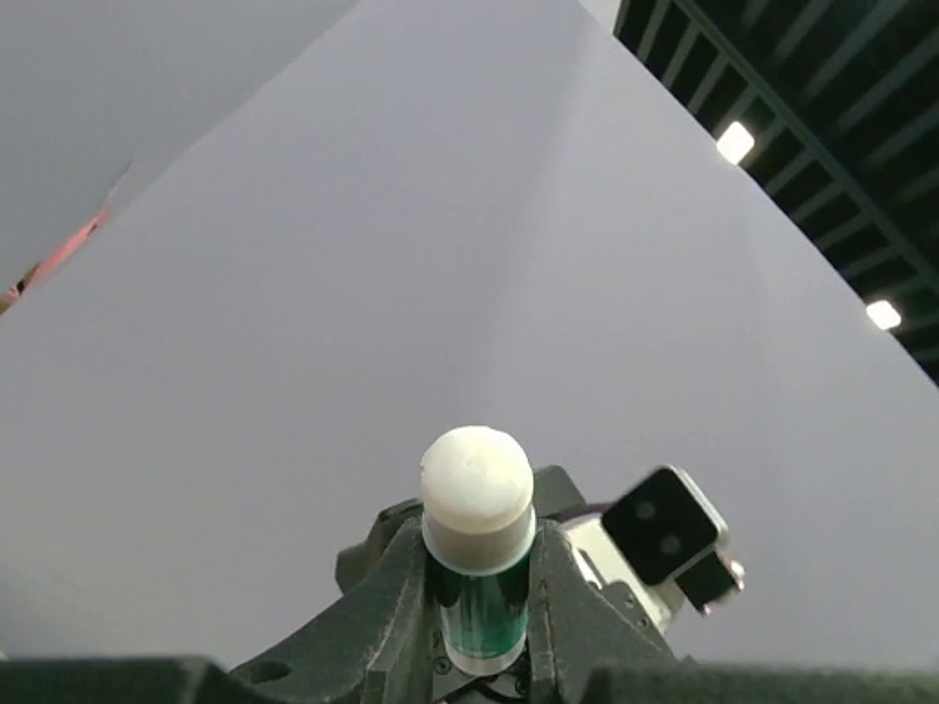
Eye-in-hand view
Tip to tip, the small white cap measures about 0.025 m.
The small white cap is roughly 0.017 m across.
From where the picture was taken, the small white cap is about 0.111 m away.
